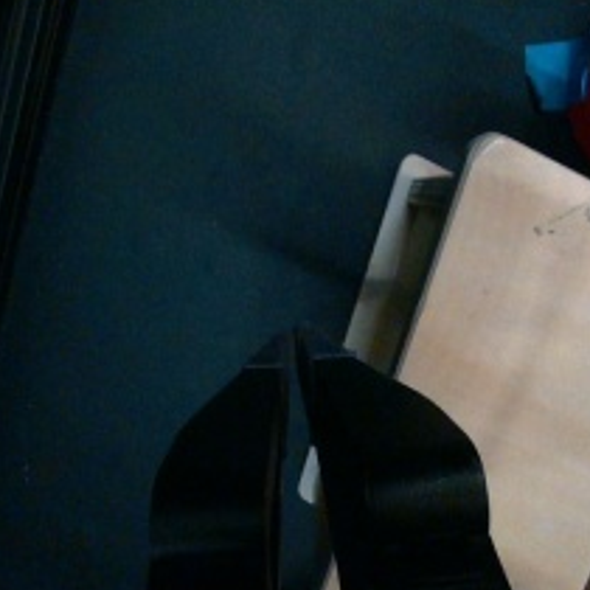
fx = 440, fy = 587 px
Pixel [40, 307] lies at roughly 11.0 inches from the camera.
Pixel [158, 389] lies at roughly 11.2 inches from the camera.
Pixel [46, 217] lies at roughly 10.6 inches from the camera.
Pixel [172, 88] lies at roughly 10.0 inches from the camera.
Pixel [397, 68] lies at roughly 9.7 inches from the camera.
